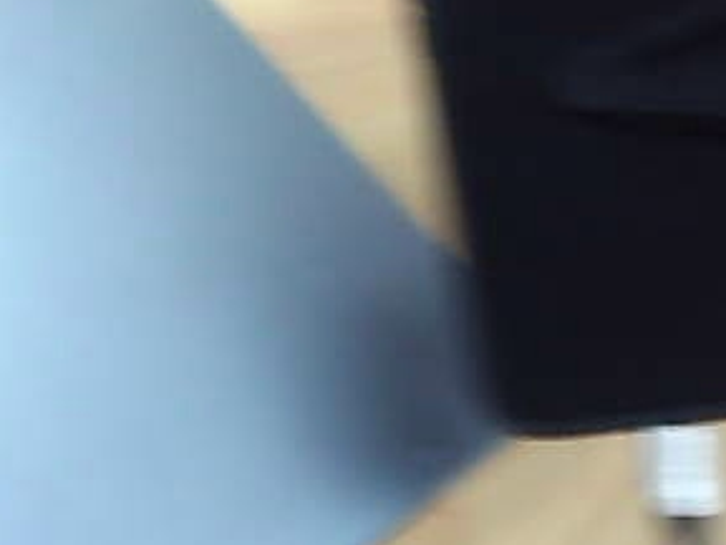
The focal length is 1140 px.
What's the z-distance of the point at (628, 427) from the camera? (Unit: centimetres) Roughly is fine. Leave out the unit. 25
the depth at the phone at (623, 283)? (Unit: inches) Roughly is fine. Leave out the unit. 10
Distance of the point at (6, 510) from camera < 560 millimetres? yes
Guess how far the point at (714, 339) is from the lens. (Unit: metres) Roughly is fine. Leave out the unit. 0.25
